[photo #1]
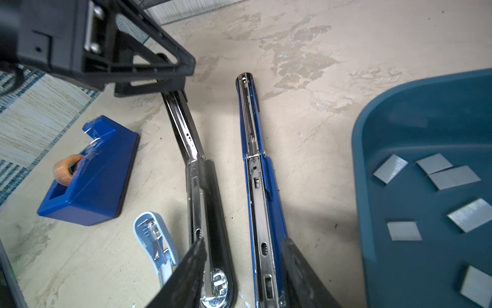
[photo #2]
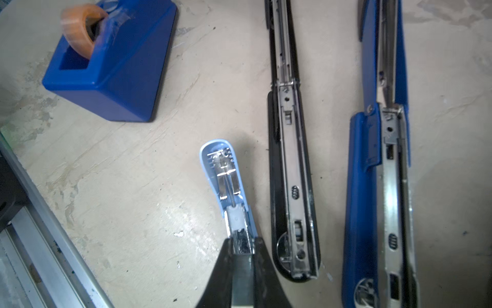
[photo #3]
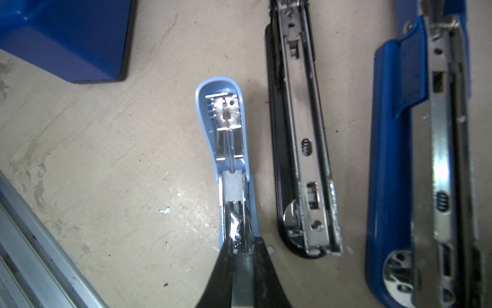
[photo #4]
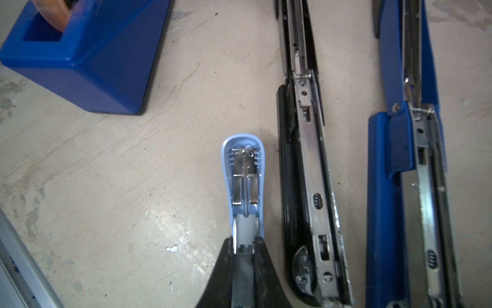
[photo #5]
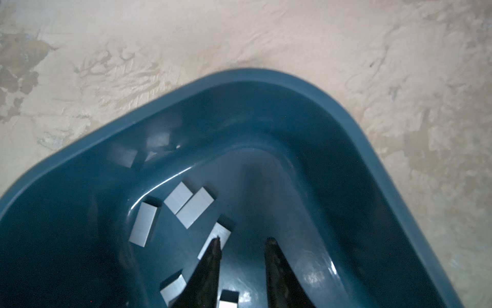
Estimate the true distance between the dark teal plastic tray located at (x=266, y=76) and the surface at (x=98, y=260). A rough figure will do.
0.14 m.

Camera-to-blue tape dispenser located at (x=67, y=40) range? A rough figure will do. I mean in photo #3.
0.11 m.

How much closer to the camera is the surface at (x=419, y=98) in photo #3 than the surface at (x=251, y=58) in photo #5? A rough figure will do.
0.05 m.

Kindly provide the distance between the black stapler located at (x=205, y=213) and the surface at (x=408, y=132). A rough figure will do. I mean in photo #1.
0.21 m.

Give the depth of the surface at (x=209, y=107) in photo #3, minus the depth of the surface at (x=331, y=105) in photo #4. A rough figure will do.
-0.05 m.

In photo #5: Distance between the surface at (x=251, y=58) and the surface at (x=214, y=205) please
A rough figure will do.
0.11 m.

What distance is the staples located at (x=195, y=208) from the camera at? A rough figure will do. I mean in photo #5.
0.12 m.

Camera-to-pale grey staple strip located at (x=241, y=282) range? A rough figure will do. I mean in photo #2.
0.08 m.

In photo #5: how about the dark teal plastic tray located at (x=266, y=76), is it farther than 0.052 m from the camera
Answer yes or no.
Yes.

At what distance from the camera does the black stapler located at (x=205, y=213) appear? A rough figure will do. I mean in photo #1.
0.18 m.

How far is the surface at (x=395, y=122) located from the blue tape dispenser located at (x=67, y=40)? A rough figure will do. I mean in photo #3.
0.21 m.

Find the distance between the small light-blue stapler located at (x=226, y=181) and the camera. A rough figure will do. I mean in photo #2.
0.14 m.

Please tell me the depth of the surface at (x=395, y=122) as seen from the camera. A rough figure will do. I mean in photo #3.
0.10 m.

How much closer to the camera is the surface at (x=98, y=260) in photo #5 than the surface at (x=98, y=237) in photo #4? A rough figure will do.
0.03 m.

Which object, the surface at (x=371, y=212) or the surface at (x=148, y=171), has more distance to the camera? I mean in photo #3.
The surface at (x=148, y=171).

